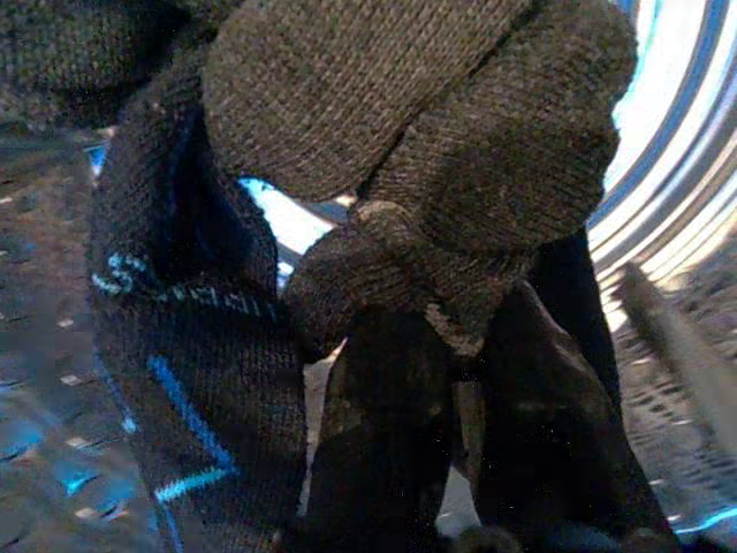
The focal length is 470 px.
(1) Point to a dark knit garment. If something is missing from the image, reply "null".
Solution: 403,173
